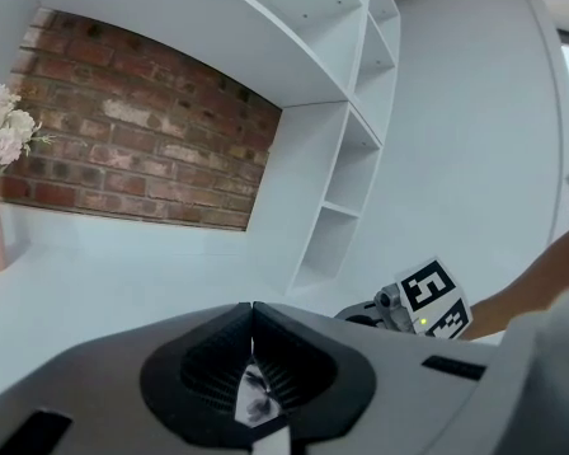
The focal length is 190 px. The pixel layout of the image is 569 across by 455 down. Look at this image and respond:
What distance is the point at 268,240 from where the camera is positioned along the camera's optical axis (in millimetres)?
561

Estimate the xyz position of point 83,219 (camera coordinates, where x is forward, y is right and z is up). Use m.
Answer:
(0.281, -0.430, 0.006)

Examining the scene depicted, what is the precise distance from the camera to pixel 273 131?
0.658 metres

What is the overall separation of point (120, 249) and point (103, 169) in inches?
8.16

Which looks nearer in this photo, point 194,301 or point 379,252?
point 194,301

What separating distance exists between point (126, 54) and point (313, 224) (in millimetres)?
634

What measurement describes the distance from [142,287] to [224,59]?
526 mm

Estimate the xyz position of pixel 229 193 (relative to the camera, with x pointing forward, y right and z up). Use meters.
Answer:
(0.625, -0.186, 0.114)

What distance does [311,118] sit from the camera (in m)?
0.476

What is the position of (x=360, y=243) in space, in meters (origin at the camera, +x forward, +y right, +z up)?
(1.004, 0.396, -0.086)

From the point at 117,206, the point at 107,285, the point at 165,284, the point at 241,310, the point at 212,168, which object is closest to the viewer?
the point at 241,310

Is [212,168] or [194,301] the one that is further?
[212,168]

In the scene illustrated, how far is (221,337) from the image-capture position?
79 mm

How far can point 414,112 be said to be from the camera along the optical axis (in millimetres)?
806

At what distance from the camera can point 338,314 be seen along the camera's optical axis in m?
0.280

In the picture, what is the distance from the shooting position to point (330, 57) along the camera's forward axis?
0.410 m

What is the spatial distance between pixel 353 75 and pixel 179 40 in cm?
41.2

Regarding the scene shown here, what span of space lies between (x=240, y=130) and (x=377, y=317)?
0.602 meters

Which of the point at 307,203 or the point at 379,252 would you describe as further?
the point at 379,252

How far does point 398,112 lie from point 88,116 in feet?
4.164

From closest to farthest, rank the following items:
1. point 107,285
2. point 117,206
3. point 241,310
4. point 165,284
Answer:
point 241,310 < point 107,285 < point 165,284 < point 117,206

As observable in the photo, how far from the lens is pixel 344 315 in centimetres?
27.3

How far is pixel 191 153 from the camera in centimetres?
48.2
